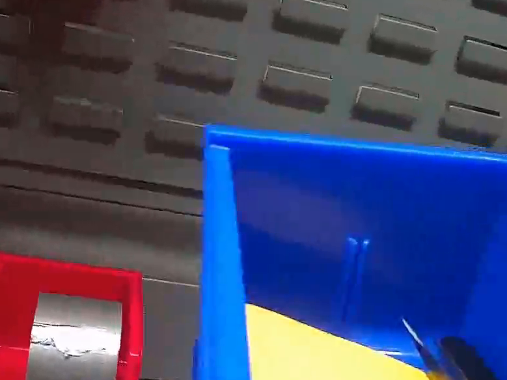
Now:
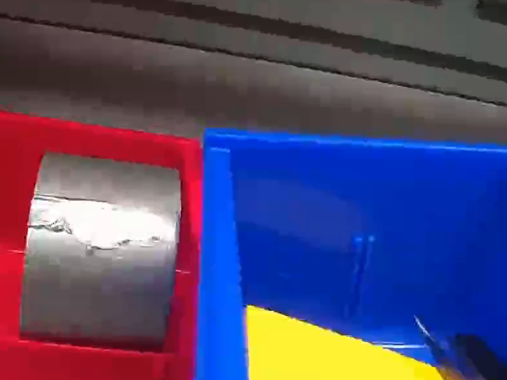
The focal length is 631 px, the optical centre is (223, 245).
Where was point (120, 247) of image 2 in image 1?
[85, 354]
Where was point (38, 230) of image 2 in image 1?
[35, 342]
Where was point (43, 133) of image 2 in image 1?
[35, 269]
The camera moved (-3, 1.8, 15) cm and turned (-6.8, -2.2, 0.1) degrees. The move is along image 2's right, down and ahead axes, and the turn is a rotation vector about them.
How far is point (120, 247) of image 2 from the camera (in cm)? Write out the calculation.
Match in image 1: (85, 354)
Lens distortion: small
Without the rotation = (85, 354) rotated by (6.8, 2.2, -0.1) degrees = (112, 278)
Disparity in y = 278 − 247 = 31 px
Pixels from centre = 278 − 245 = 33 px
Depth = (focal length × move down − pixels from centre × move ahead) ÷ disparity = (631 × 1.8 − 33 × 15) ÷ 31 = (1135.8 − 495) ÷ 31 = 640.8 ÷ 31 = 20.7 cm
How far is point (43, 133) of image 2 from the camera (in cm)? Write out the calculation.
Match in image 1: (35, 269)
Lens distortion: small
Without the rotation = (35, 269) rotated by (6.8, 2.2, -0.1) degrees = (61, 194)
Disparity in y = 194 − 133 = 61 px
Pixels from centre = 194 − 245 = -51 px
Depth = (focal length × move down − pixels from centre × move ahead) ÷ disparity = (631 × 1.8 − (-51) × 15) ÷ 61 = (1135.8 − (-765)) ÷ 61 = 1900.8 ÷ 61 = 31.2 cm
